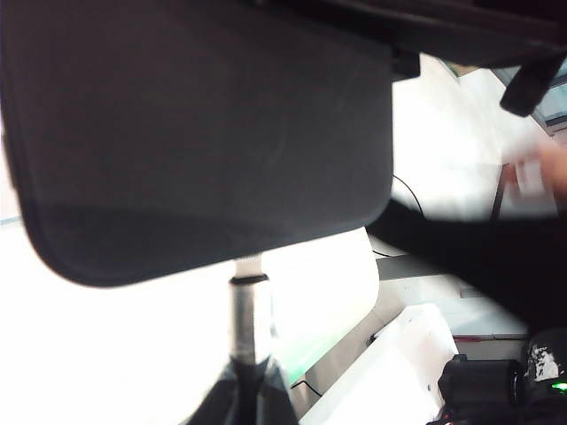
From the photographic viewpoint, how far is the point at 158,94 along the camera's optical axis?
0.069m

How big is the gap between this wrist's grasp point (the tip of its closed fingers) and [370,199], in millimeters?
51

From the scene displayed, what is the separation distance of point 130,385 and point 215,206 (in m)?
0.215

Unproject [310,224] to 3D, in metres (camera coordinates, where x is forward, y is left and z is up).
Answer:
(0.090, -0.004, -0.002)

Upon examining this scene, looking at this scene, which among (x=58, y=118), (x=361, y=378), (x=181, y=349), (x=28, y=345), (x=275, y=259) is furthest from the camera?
(x=275, y=259)

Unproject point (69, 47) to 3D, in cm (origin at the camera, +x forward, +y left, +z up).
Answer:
(6.0, 3.3, 2.5)

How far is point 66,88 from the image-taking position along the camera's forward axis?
61 millimetres

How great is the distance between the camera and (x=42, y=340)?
21.7 cm

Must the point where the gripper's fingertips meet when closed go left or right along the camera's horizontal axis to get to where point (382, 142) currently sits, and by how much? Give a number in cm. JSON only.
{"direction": "right", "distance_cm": 3.2}

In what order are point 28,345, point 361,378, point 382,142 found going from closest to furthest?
point 382,142, point 28,345, point 361,378

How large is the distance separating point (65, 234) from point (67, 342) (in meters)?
0.198

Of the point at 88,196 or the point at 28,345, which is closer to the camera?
the point at 88,196

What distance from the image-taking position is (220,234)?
79mm

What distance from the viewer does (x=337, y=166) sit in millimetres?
92

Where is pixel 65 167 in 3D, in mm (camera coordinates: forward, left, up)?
(62, 35, 7)

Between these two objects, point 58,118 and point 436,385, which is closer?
point 58,118

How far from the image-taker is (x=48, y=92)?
2.36 inches

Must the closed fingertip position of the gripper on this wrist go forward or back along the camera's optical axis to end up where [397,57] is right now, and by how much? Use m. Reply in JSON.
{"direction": "forward", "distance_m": 0.026}

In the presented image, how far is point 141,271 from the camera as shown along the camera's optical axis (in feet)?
0.233

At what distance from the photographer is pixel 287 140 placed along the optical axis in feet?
0.276

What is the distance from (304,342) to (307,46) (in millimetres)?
308

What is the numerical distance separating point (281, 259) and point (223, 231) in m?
0.286

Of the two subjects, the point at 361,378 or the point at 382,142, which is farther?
the point at 361,378

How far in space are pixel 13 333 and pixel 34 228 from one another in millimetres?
189

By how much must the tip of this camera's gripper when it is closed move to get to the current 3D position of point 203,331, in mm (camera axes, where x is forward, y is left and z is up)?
(194, 54, -47)

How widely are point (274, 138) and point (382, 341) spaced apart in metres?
0.314

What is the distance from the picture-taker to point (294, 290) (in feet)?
1.195
